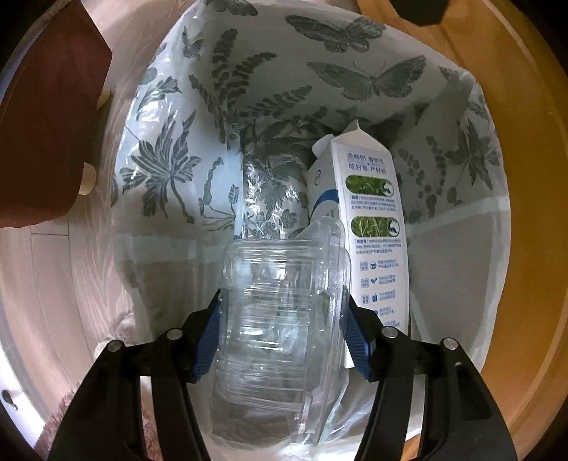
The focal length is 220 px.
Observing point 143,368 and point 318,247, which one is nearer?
point 143,368

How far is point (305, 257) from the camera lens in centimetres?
11.4

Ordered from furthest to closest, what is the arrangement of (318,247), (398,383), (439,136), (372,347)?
(439,136) > (318,247) > (372,347) > (398,383)

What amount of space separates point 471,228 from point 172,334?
21.8 cm

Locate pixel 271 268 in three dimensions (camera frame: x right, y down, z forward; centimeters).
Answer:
(-0.7, 1.8, 11.6)

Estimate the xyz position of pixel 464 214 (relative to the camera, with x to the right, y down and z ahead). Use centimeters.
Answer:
(15.7, -1.9, 14.1)

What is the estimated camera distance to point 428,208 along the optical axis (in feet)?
0.580

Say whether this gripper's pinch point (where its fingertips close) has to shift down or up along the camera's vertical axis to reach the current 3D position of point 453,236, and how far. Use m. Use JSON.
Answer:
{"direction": "up", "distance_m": 0.036}

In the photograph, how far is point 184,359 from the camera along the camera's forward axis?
0.068m

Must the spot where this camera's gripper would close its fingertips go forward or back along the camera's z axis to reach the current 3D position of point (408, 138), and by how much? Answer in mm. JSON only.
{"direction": "forward", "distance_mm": 63}

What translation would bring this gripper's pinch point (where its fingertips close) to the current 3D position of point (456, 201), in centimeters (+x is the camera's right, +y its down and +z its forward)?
(15.4, -6.7, 1.9)

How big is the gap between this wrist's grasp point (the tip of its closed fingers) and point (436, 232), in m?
0.152

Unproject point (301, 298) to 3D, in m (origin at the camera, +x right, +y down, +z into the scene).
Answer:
(0.010, 0.033, 0.111)

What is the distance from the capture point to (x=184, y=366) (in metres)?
0.064

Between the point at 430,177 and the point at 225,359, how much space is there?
0.753ft

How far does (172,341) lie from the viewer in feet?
0.235

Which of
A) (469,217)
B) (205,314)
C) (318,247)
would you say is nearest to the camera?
(205,314)

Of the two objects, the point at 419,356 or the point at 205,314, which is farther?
the point at 205,314

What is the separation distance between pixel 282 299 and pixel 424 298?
0.499 ft

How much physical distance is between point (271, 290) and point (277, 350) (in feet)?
0.112

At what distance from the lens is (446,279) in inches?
6.00

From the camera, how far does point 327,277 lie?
4.32 inches

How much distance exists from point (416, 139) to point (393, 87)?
65 mm

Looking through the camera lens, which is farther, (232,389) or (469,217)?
(469,217)

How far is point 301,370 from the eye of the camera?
103 millimetres

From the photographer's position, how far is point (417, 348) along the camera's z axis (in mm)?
70

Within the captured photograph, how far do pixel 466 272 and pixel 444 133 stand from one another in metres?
0.132
